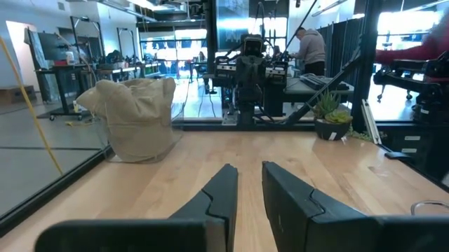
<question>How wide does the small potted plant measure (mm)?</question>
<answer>88 mm</answer>
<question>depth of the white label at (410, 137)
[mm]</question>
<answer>736 mm</answer>
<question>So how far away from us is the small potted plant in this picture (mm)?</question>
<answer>656 mm</answer>
